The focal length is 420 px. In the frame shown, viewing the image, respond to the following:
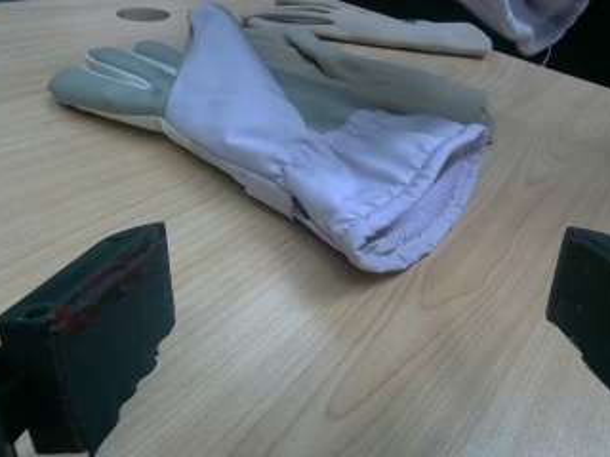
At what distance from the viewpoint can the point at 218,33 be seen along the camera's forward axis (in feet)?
0.725

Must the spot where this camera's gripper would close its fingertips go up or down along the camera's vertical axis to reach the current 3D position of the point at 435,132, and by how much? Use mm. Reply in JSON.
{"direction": "up", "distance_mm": 51}

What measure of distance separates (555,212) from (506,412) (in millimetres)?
132

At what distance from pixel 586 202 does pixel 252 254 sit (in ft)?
0.629

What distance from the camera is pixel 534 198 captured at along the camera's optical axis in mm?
226

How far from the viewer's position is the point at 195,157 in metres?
0.227

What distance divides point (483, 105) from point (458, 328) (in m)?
0.214

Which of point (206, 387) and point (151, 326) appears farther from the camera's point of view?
point (206, 387)

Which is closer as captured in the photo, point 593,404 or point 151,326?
point 151,326

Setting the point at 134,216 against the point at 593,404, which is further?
the point at 134,216

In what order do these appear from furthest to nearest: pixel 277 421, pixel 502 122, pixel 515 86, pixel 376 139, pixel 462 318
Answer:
pixel 515 86 > pixel 502 122 > pixel 376 139 > pixel 462 318 > pixel 277 421

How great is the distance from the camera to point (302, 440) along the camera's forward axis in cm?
11.9

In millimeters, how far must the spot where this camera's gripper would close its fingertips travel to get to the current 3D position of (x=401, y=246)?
64

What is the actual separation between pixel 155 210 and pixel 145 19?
0.296 m

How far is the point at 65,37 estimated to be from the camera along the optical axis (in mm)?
345

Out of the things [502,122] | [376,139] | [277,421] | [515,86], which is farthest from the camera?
[515,86]

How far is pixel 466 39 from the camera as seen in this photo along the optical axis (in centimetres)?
41.5

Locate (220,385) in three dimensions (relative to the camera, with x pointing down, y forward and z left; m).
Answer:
(0.049, 0.130, 0.026)

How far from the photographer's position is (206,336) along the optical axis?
5.63 inches

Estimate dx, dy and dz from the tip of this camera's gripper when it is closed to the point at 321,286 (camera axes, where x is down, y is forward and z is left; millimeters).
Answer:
(16, 52, 8)

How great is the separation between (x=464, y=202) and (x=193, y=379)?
0.154 metres

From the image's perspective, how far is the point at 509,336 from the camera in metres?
0.153

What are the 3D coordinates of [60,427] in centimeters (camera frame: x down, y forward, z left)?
(2.9, 6.2, 3.6)

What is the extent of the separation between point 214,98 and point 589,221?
0.205m

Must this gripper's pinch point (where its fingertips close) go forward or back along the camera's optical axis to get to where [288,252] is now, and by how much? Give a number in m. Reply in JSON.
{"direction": "forward", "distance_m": 0.064}

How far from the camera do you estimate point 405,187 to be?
16.7cm

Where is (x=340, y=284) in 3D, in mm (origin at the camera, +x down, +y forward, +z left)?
(23, 166, -14)
